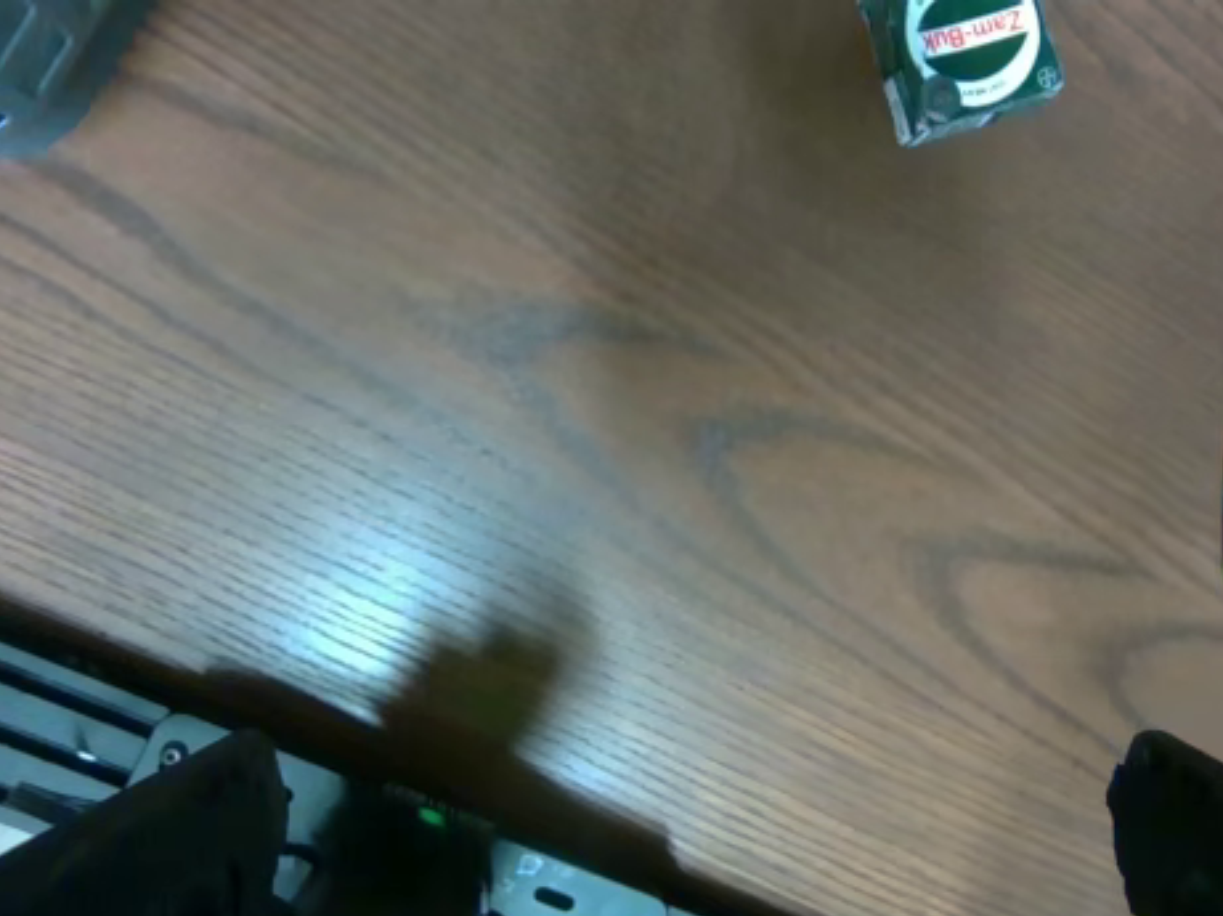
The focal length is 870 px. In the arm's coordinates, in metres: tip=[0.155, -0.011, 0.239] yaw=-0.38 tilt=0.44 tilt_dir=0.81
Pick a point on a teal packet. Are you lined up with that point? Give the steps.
Teal packet: at (969, 67)
Spot straight below the gripper: (577, 530)
Offset right in the picture ~ 0.143 m
Offset up in the picture ~ 0.178 m
Picture right, in the arm's axes = (cos(yaw), sin(yaw)) = (cos(-0.38), sin(-0.38)) = (0.929, -0.371)
Picture up, in the arm's axes = (-sin(yaw), cos(yaw)) = (0.371, 0.929)
Move = offset right * picture right + offset up * picture up = 0.143 * (0.929, -0.371) + 0.178 * (0.371, 0.929) = (0.199, 0.112) m
Target = tip + move = (0.155, -0.011) + (0.199, 0.112) = (0.354, 0.101) m
Length of the move = sqrt(0.199**2 + 0.112**2) = 0.228 m
Lined up (within 0.02 m)? 0.228 >= 0.02, so no
